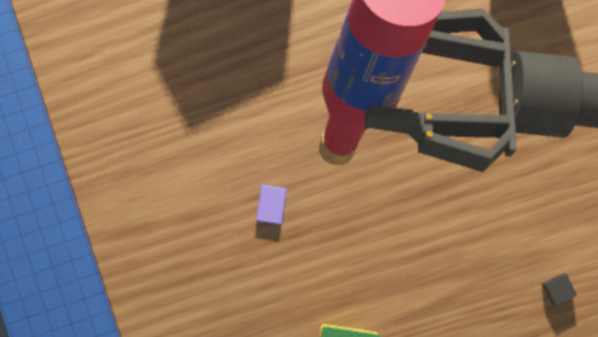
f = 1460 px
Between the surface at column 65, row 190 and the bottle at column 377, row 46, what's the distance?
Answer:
~4.5 feet
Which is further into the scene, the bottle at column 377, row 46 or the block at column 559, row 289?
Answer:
the block
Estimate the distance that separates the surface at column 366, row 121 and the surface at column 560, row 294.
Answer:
~1.4 feet
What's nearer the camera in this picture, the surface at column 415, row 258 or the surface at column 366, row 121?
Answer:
the surface at column 366, row 121
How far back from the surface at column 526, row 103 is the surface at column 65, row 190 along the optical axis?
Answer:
~4.0 feet
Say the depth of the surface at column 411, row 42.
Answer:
~3.3 feet
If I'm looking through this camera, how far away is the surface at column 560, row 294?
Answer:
~4.7 feet
